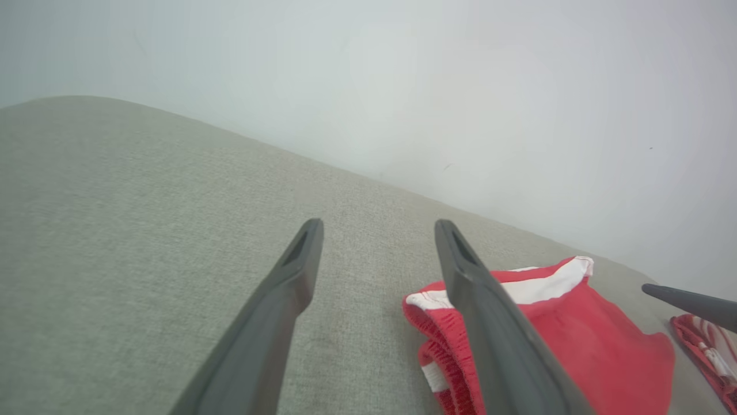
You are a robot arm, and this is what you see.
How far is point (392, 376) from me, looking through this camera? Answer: About 7 in.
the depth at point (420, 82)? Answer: About 19 in.
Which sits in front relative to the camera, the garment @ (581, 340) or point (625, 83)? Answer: The garment @ (581, 340).
